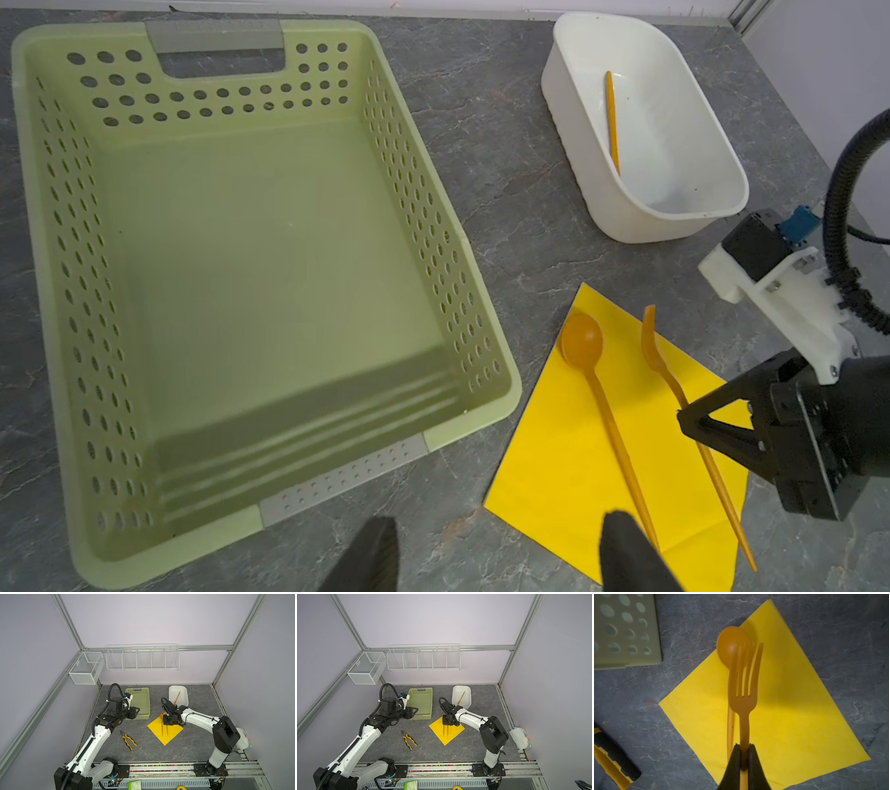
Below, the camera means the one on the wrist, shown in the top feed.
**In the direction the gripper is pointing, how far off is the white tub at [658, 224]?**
316 mm

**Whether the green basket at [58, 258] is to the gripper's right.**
nope

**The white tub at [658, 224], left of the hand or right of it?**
right

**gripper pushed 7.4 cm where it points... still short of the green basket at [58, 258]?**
yep

